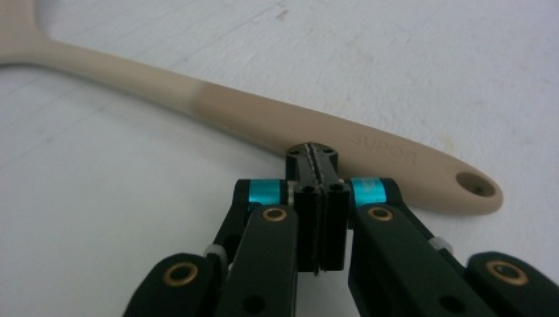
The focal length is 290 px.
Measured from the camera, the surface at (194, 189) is 11.3 centimeters away.
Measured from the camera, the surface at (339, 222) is 7.4 centimeters away.
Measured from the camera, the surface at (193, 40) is 15.8 centimeters away.
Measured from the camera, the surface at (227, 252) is 6.9 centimeters away.
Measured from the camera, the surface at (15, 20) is 16.3 centimeters away.
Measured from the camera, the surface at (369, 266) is 6.2 centimeters away.
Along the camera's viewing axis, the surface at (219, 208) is 11.0 centimeters out.
